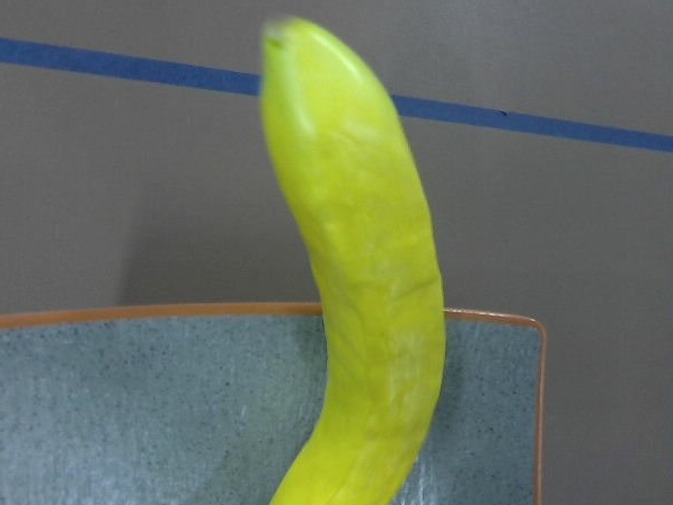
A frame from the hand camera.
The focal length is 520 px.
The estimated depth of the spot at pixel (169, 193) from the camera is 23.6cm.
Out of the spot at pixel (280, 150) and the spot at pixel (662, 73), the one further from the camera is the spot at pixel (662, 73).
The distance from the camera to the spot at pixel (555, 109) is 30.0cm.
